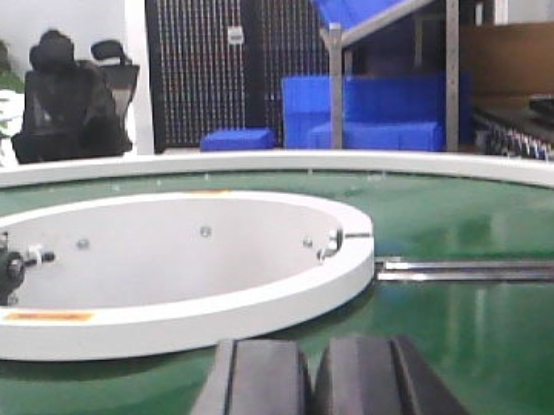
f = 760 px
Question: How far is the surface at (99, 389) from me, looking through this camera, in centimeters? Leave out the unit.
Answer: 63.4

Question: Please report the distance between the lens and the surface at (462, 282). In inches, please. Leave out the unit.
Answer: 34.2

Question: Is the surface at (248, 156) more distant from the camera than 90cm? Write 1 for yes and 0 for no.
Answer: 1

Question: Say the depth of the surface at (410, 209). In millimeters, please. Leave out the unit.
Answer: 1277

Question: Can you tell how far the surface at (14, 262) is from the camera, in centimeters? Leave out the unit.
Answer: 108.3

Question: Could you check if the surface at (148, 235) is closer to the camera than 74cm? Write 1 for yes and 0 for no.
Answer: 0

